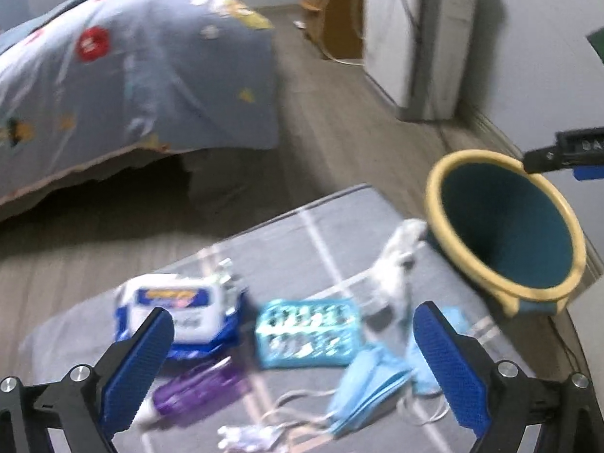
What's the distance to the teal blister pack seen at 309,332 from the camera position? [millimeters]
Around 271 millimeters.

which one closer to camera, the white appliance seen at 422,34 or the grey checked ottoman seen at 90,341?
The grey checked ottoman.

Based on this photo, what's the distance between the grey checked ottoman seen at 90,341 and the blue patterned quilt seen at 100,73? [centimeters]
Around 47.8 centimeters.

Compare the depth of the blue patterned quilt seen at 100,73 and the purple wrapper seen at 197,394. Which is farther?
The blue patterned quilt.

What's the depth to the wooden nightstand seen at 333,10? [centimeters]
Around 114.6 centimeters.

